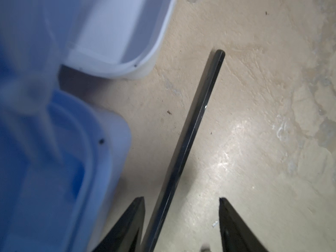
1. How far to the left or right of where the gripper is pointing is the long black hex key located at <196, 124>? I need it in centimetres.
For the long black hex key located at <196, 124>: 1.5 centimetres to the right.
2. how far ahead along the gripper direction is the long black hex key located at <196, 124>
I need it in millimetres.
49 millimetres.
